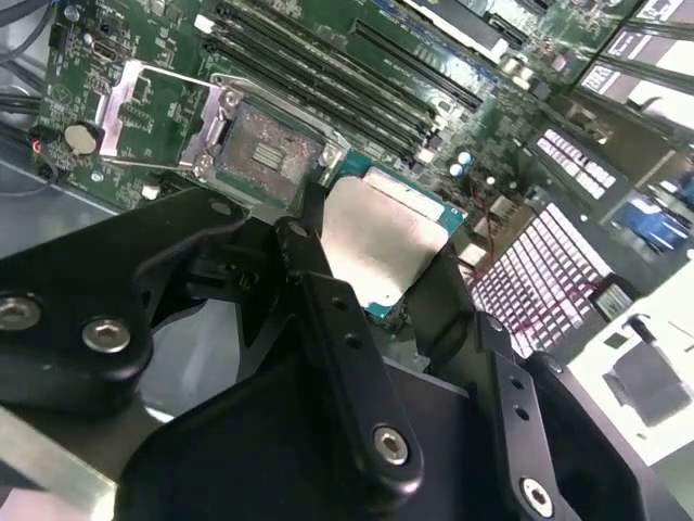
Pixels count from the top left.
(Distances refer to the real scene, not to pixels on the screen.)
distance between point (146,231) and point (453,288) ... 92 millimeters.
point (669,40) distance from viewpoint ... 251 millimeters.
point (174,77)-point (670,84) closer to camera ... Point (670,84).
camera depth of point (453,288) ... 138 millimeters.
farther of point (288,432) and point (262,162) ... Point (262,162).
